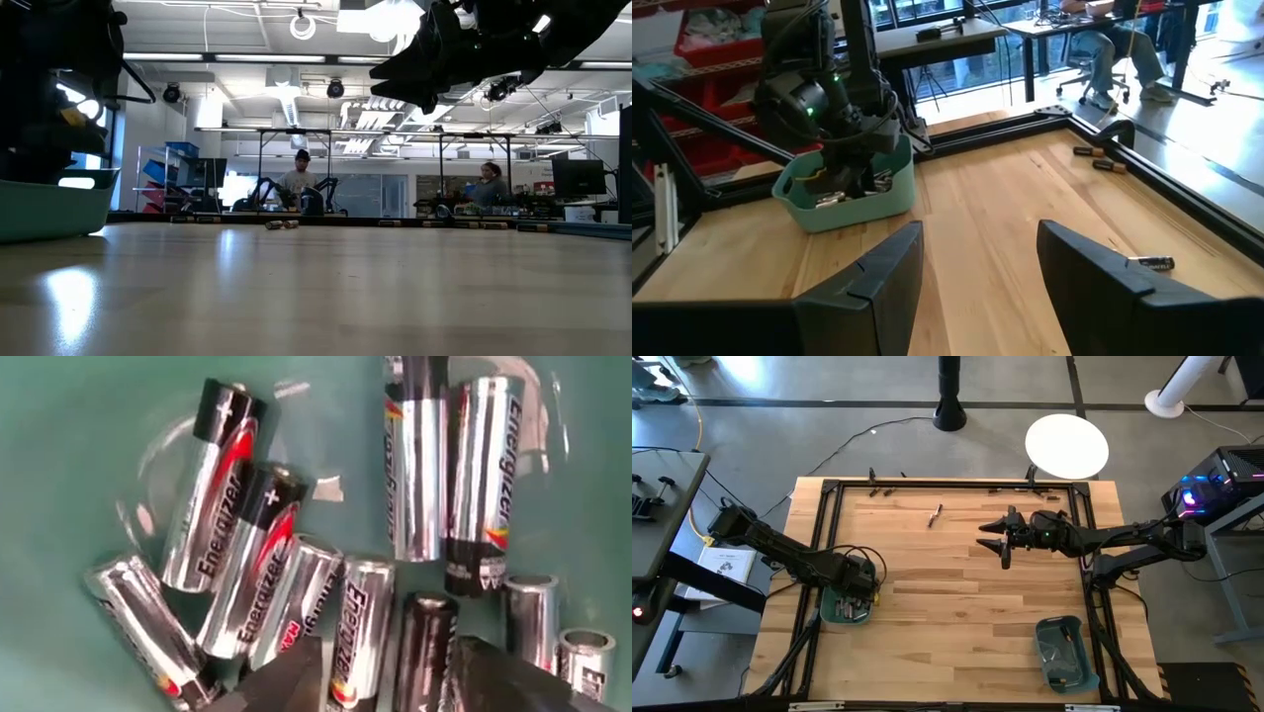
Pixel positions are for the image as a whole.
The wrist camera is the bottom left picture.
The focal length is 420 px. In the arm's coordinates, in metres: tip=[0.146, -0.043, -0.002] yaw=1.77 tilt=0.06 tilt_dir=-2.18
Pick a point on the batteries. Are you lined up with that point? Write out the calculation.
Batteries: at (367, 593)
Spot straight below the gripper: (395, 656)
Offset right in the image ≈ -0.006 m
Offset up in the image ≈ 0.020 m
Image right, in the arm's axes = (cos(yaw), sin(yaw)) = (cos(1.77), sin(1.77)) = (-0.198, 0.980)
Image up, in the arm's axes = (-sin(yaw), cos(yaw)) = (-0.980, -0.198)
Move = offset right × image right + offset up × image up = -0.006 × (-0.198, 0.980) + 0.020 × (-0.980, -0.198) = (-0.018, -0.010) m
New position = tip + move = (0.146, -0.043) + (-0.018, -0.010) = (0.128, -0.053) m
Distance to move = √((-0.018)² + (-0.010)²) = 0.021 m
Lined up (within 0.02 m)? 0.021 ≥ 0.02, so no
